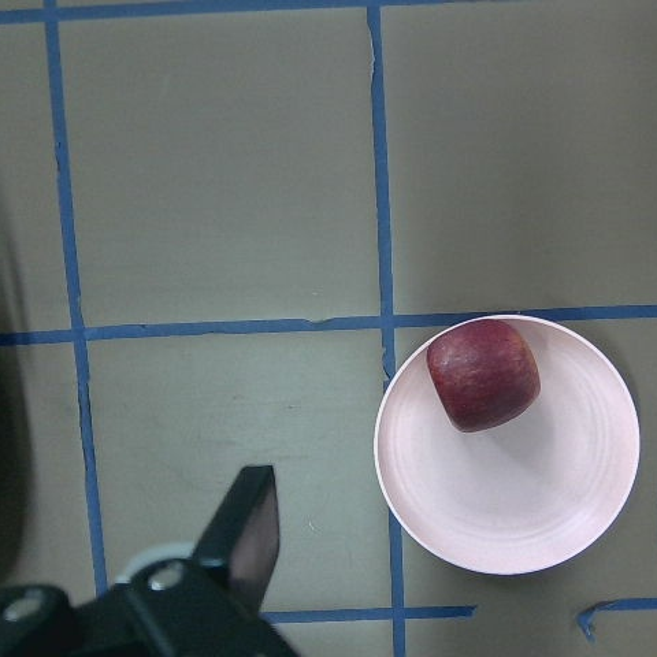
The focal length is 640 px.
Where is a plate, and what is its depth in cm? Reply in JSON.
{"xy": [509, 498], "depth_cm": 50.3}
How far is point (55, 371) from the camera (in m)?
0.498
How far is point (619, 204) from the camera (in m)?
0.485
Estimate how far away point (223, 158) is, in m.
0.481
